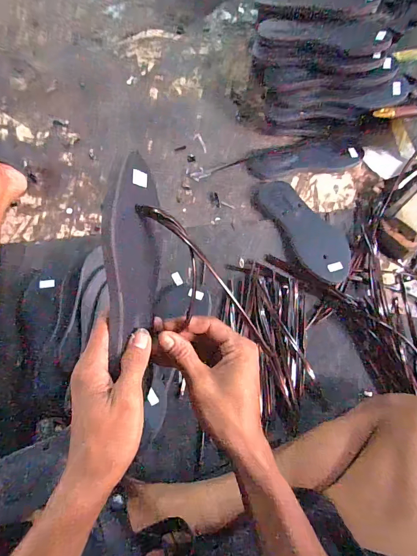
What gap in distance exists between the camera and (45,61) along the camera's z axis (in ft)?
2.57

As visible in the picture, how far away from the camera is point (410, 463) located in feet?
1.37

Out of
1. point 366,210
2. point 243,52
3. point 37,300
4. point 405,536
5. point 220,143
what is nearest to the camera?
point 405,536

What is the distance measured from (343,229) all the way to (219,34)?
594mm

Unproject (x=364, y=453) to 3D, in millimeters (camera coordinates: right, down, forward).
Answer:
(200, 225, 427)

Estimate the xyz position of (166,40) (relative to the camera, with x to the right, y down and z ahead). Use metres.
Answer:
(-0.102, -0.573, 0.804)

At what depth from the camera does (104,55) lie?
2.580ft

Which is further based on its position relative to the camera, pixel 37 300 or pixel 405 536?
pixel 37 300

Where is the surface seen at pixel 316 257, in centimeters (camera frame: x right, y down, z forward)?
(19.2, -3.6, 59.1)

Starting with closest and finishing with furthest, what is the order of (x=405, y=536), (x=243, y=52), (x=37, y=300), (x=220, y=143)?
(x=405, y=536) < (x=37, y=300) < (x=220, y=143) < (x=243, y=52)

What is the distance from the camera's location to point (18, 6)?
2.766 feet

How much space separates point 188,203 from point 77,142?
28.2cm

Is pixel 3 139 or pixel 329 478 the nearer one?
pixel 329 478

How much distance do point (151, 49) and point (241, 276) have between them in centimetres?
60.4

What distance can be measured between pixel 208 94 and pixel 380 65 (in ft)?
1.14

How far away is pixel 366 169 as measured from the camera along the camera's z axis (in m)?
0.69

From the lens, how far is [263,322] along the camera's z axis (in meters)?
0.56

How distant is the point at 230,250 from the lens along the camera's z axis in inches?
24.29

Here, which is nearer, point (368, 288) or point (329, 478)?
point (329, 478)

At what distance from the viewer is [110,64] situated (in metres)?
0.78

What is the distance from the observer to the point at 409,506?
15.92 inches

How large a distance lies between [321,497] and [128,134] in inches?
28.41

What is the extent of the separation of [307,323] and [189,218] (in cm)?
29.1
